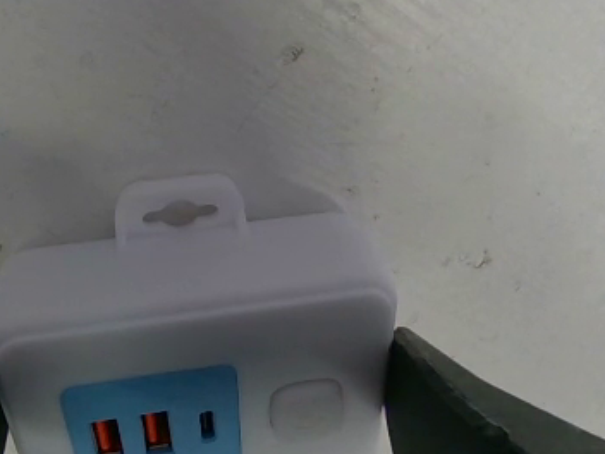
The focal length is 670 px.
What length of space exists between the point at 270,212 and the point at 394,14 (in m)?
0.048

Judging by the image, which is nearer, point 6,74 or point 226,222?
point 6,74

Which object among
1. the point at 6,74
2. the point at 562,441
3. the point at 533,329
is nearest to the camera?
the point at 562,441

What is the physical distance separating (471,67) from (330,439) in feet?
0.272

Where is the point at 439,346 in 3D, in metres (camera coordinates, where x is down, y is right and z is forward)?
(0.032, 0.036, 0.183)

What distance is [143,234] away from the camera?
135 millimetres

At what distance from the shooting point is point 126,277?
12.4 cm

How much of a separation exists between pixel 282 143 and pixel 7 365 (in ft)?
0.224

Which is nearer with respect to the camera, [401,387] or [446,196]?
[401,387]

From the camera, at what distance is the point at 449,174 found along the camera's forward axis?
0.154 metres

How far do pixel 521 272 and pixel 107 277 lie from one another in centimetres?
10.6

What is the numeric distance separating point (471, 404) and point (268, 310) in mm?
38

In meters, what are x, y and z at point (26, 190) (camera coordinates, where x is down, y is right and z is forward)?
(-0.007, -0.056, 0.130)

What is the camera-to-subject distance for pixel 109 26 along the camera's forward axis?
11.8 cm

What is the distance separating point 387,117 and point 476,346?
0.251 feet

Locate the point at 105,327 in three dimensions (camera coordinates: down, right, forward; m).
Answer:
(0.018, -0.034, 0.115)

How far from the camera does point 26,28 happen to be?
11.5 centimetres

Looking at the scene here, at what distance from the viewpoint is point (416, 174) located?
0.152m

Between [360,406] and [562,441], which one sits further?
[360,406]

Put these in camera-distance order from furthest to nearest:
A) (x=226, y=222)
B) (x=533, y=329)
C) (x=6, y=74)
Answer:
(x=533, y=329) > (x=226, y=222) > (x=6, y=74)

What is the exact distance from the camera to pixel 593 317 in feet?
0.629

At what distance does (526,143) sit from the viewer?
0.508ft

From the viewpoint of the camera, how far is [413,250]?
163mm
